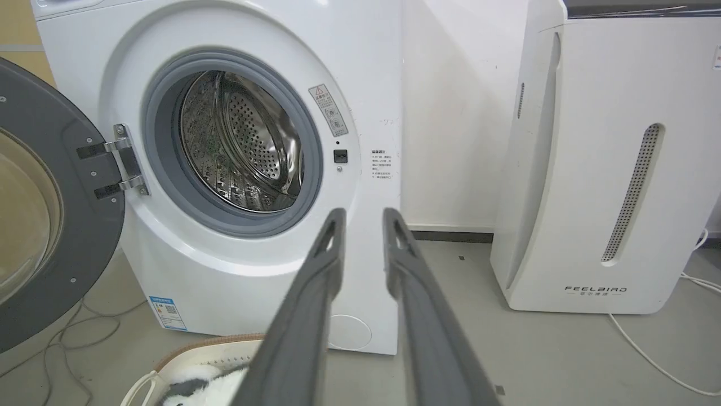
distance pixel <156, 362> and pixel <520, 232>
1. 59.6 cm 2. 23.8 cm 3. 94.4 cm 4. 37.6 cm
3. 94.4 cm
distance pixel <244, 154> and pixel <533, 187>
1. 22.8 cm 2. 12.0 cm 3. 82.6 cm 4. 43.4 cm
3. 82.6 cm
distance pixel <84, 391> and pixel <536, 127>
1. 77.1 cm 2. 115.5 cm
2. 115.5 cm
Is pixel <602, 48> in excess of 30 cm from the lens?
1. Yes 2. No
1. Yes
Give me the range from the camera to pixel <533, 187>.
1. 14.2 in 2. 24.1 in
2. 24.1 in
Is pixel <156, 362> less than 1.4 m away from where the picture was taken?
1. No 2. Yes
2. Yes
